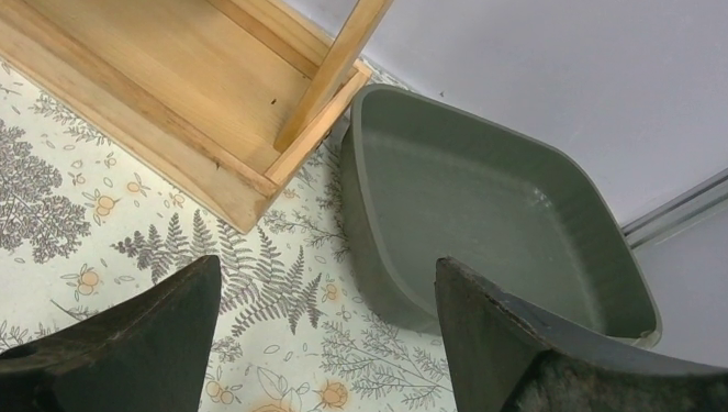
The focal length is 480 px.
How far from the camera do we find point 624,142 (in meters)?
0.671

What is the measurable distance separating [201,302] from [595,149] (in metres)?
0.680

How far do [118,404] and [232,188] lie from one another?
275mm

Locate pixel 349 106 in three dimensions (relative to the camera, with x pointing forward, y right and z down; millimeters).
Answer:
(448, -14, -93)

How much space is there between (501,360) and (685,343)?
0.641m

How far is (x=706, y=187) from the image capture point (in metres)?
0.672

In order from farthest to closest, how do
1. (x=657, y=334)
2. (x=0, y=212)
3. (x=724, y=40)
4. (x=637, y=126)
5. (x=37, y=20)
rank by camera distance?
(x=637, y=126), (x=724, y=40), (x=657, y=334), (x=37, y=20), (x=0, y=212)

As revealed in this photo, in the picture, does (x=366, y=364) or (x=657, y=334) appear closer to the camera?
(x=366, y=364)

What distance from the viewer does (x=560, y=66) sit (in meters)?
0.620

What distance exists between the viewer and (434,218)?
0.502 meters

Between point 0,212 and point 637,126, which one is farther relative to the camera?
point 637,126

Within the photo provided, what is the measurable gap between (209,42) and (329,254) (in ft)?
0.817

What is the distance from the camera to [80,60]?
0.317m

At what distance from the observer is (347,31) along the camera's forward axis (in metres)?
0.342

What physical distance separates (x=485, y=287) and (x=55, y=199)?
305 mm

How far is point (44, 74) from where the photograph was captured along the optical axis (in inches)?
13.13

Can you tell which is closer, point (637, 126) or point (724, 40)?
point (724, 40)

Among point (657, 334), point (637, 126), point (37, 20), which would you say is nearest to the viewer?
point (37, 20)

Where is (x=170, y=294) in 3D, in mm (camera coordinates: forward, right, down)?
(104, -43, 20)

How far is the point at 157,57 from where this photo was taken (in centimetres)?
42.1

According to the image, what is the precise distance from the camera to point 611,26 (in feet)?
1.888

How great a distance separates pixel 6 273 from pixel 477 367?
0.936 feet

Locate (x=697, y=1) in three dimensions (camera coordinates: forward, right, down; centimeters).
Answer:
(54.1, 36.0, -22.1)
